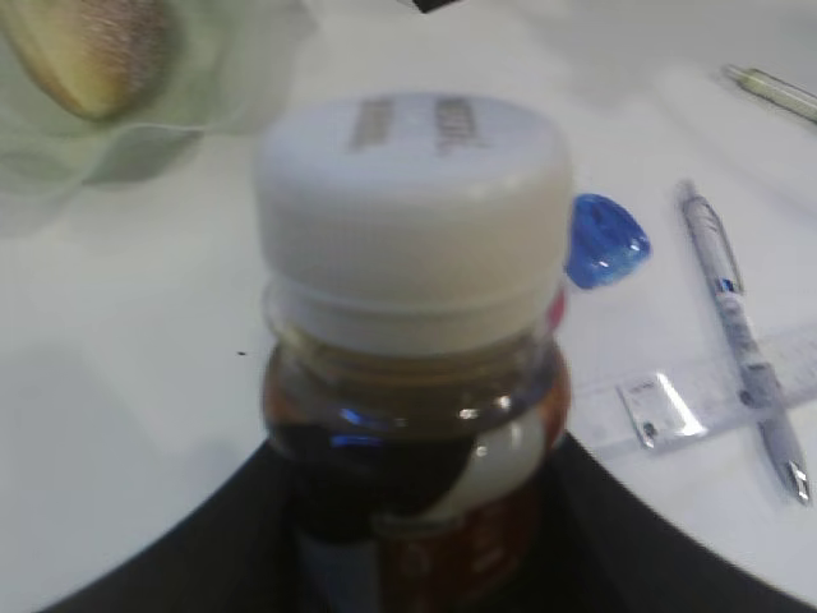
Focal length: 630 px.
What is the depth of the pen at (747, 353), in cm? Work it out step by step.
Physical span: about 15.4 cm
Endpoints: (687, 182), (800, 502)
Apparent span = sqrt((800 - 687)^2 + (502 - 182)^2) = 339 px
Depth = focal length * physical span / apparent span = 630 * 15.4 / 339 = 28.6 cm
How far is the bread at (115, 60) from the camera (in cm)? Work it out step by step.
Physical span: about 6.0 cm
Endpoints: (21, 60), (166, 60)
Apparent span = 166 - 21 = 145 px
Depth = focal length * physical span / apparent span = 630 * 6.0 / 145 = 26.1 cm
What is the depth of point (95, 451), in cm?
23.6
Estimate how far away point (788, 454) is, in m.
0.258
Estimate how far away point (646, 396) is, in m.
0.250
